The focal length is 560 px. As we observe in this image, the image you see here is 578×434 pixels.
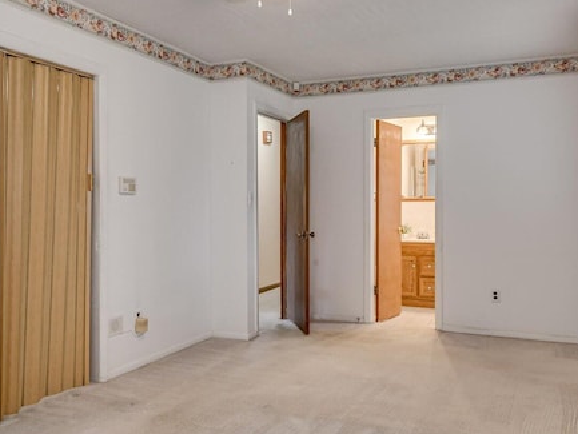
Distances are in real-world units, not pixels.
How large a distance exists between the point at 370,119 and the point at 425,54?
966 millimetres

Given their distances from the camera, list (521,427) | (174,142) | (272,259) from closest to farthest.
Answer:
1. (521,427)
2. (174,142)
3. (272,259)

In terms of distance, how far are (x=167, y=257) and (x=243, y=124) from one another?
1303 mm

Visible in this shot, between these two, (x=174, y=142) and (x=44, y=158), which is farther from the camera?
(x=174, y=142)

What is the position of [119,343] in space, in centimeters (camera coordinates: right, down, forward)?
(-115, 86, 379)

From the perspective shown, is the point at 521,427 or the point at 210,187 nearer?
the point at 521,427

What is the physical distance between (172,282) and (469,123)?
2920 mm

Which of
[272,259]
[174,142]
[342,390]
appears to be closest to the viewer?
[342,390]

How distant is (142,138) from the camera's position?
3.99 metres

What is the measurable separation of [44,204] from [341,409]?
2074mm

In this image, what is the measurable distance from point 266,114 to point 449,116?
5.45 ft

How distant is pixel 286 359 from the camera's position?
13.7ft

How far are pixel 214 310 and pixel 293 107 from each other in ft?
7.18

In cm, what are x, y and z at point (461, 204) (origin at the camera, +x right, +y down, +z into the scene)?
(154, -11, 503)

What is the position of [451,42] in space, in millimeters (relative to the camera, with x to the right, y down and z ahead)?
(1239, -1332, 4224)

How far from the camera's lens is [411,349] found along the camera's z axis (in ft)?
14.7

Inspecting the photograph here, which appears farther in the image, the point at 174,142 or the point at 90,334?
the point at 174,142

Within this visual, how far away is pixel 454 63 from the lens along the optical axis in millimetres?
4866

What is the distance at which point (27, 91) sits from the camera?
310 cm

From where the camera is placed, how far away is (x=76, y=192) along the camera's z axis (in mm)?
3478

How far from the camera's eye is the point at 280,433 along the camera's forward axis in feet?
9.40

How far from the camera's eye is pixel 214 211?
4876mm

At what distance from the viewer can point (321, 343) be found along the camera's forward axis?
15.2 ft
